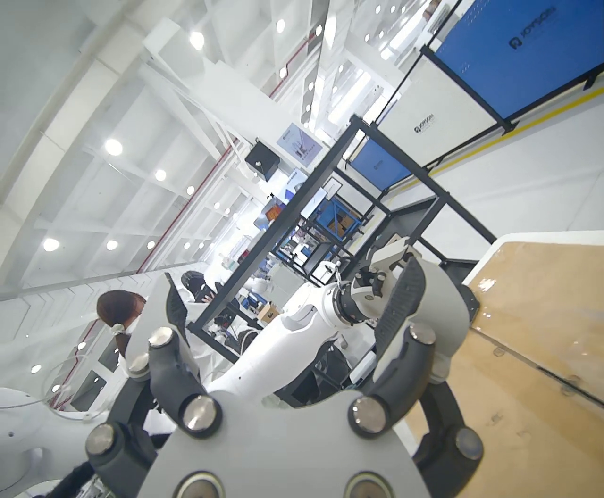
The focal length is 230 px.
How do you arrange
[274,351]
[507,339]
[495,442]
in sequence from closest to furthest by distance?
[495,442], [507,339], [274,351]

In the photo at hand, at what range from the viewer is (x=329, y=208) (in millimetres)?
3358

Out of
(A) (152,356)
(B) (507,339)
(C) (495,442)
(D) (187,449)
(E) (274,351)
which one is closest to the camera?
(D) (187,449)

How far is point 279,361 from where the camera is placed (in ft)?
1.219

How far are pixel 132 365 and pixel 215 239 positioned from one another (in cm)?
554.9

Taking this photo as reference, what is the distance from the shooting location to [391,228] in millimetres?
847

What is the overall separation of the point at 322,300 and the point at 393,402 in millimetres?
308

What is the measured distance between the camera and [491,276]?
27.5 centimetres

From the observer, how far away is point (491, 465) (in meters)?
0.148

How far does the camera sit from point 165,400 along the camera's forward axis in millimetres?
60

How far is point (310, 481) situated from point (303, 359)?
1.176 ft

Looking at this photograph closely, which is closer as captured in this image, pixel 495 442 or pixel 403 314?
pixel 403 314

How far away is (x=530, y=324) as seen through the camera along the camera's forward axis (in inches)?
7.84

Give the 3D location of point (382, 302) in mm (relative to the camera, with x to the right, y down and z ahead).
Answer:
(113, 75, 297)

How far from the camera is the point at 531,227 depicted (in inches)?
47.13

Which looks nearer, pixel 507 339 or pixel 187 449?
pixel 187 449

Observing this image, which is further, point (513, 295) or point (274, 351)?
point (274, 351)

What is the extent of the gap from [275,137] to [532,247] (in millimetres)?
3569

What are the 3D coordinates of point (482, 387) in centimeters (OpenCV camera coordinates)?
(17.4, 13.2, 19.9)

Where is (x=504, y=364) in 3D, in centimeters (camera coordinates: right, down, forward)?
(19.3, 11.0, 19.7)

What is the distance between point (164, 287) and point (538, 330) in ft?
0.978

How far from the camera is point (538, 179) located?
135.2 cm

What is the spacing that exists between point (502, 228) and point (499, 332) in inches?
63.61
